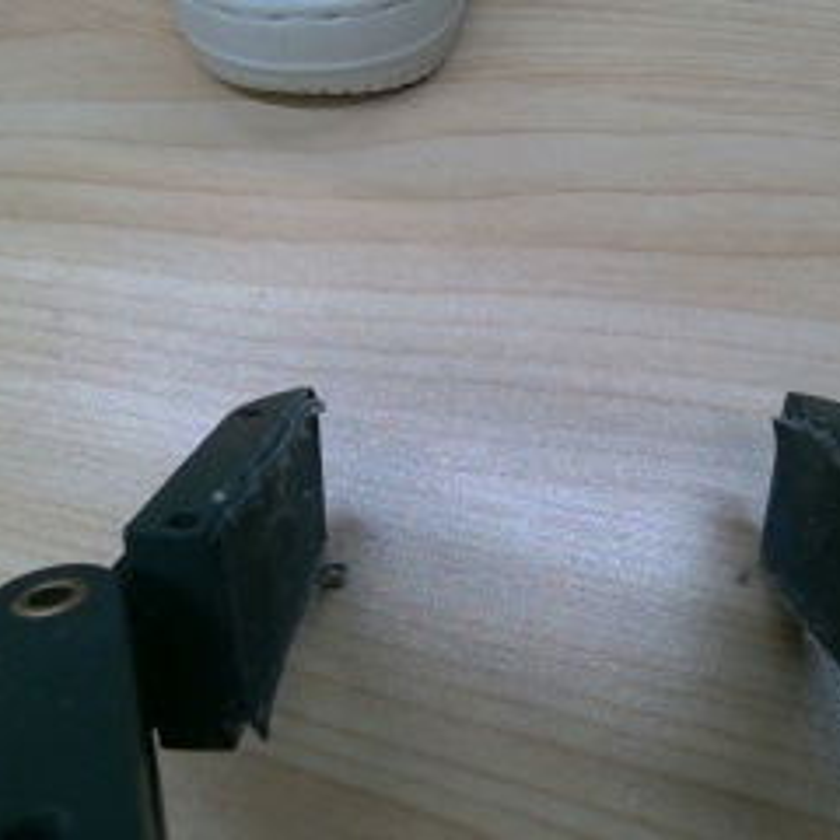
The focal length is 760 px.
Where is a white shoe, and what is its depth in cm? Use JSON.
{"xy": [278, 43], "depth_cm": 13.7}
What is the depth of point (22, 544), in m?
0.11
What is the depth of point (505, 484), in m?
0.11
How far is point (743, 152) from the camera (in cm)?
14.5
